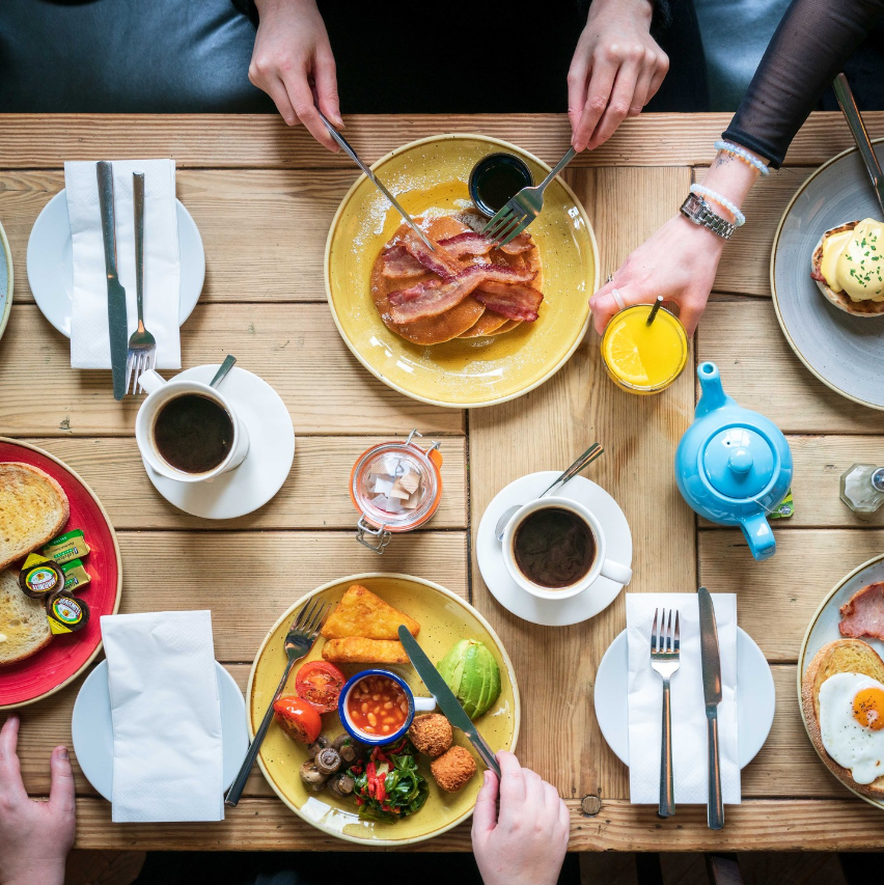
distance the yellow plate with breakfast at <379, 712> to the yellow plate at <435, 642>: 8.4cm
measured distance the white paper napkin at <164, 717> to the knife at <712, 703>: 52.1cm
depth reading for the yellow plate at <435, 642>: 92.3cm
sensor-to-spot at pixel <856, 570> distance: 89.9cm
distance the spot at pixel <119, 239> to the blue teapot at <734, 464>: 61.8cm
